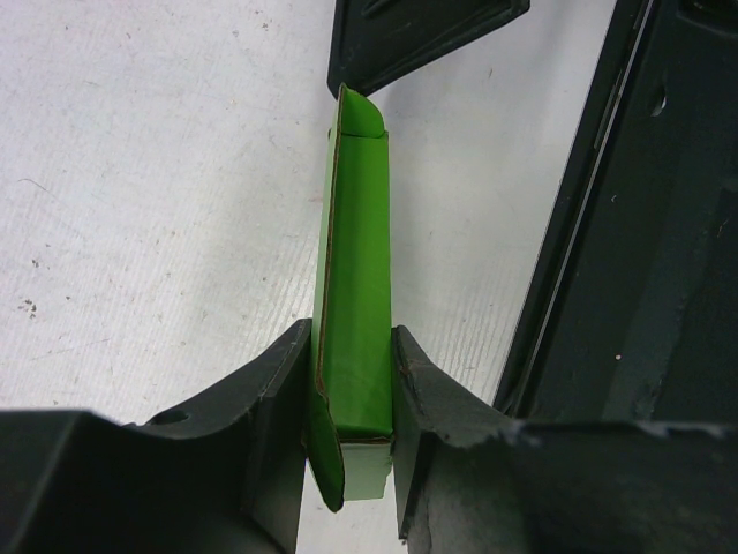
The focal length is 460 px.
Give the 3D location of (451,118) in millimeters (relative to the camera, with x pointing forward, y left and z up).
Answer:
(257, -48, 93)

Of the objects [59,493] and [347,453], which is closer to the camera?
[59,493]

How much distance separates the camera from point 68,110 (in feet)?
0.868

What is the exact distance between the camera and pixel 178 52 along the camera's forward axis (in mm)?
265

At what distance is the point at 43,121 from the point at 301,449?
268 millimetres

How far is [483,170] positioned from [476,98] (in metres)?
0.042

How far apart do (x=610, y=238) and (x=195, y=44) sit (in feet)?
0.864

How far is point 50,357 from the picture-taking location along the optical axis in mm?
255

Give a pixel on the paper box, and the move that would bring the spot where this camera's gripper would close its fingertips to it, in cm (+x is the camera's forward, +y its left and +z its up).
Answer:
(352, 266), offset (-0.3, 0.0, 2.2)

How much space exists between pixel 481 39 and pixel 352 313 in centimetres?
20.5

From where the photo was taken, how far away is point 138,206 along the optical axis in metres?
0.259

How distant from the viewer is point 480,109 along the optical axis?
0.256 meters

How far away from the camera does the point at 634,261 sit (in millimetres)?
247

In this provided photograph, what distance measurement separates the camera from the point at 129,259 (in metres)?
0.257

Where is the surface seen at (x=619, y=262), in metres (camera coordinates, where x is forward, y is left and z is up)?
(0.248, -0.139, 0.011)

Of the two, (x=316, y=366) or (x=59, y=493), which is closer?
(x=59, y=493)

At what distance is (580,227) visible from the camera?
0.823 feet
